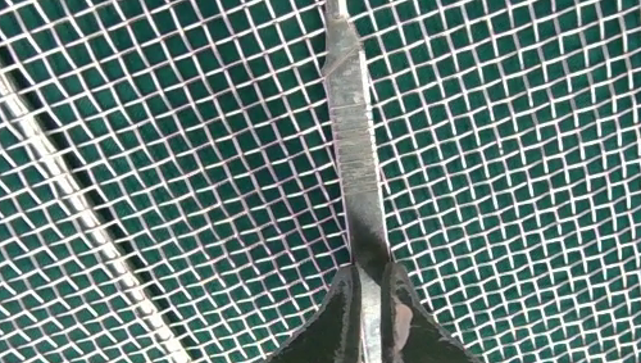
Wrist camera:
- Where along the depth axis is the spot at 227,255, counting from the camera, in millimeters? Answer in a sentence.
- The distance between the lens and the spot at 227,255 is 151 millimeters.
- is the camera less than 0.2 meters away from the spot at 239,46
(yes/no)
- yes
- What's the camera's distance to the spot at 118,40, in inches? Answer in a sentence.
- The spot at 118,40 appears at a camera distance of 5.1 inches.
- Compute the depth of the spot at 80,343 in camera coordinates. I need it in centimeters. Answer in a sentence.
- In this image, the depth of the spot at 80,343 is roughly 16.3 centimeters.
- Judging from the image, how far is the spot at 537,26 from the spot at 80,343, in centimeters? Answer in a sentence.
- The real-world distance between the spot at 537,26 and the spot at 80,343 is approximately 14.9 centimeters.
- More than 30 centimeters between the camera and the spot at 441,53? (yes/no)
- no
